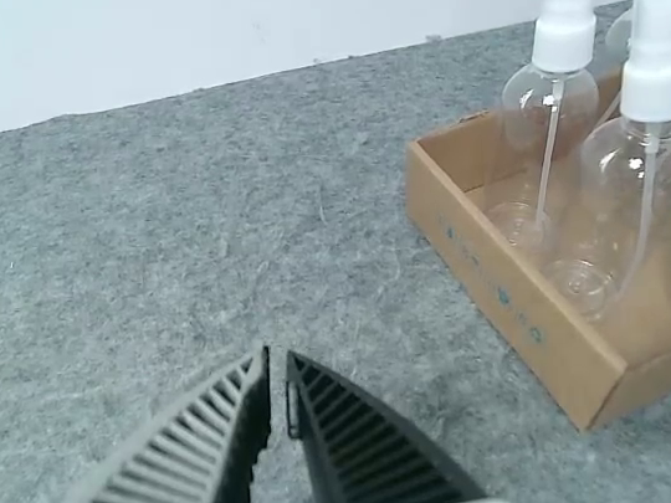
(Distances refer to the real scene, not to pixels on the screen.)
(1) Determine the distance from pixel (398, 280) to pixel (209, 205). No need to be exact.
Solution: 14 cm
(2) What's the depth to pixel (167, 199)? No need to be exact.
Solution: 39 cm
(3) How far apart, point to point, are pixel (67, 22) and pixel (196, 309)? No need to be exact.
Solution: 30 cm
